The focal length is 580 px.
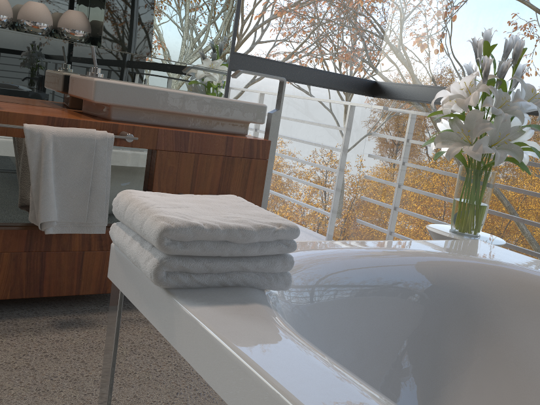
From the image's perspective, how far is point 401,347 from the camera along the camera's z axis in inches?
62.3

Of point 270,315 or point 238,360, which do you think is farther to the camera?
point 270,315

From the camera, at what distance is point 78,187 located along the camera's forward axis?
6.56 feet

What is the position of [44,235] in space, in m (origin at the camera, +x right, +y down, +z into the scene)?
(-0.80, 0.12, 2.06)

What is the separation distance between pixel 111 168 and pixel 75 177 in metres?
0.22

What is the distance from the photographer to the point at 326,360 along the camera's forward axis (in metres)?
0.87

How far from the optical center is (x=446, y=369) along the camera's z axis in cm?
160

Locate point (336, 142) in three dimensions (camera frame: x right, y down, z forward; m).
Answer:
(0.67, -0.61, 5.86)

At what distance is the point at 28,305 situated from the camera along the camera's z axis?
216 cm

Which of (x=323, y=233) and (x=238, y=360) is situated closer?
(x=238, y=360)

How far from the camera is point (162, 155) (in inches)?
87.9

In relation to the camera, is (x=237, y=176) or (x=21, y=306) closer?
(x=21, y=306)

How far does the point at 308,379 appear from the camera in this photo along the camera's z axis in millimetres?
795

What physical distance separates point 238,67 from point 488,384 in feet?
6.20

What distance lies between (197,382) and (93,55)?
1.29 metres

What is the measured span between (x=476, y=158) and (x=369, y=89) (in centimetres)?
141

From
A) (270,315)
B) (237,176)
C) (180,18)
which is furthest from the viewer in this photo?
(180,18)

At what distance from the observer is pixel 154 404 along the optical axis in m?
1.62

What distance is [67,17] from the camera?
242 cm

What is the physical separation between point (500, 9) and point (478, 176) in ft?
10.6

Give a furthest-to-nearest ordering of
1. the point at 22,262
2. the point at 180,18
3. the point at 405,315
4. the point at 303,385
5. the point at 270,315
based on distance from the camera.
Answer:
1. the point at 180,18
2. the point at 22,262
3. the point at 405,315
4. the point at 270,315
5. the point at 303,385

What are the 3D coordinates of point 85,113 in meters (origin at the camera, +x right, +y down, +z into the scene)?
(-0.75, -0.36, 2.37)

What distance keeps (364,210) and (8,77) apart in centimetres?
5504
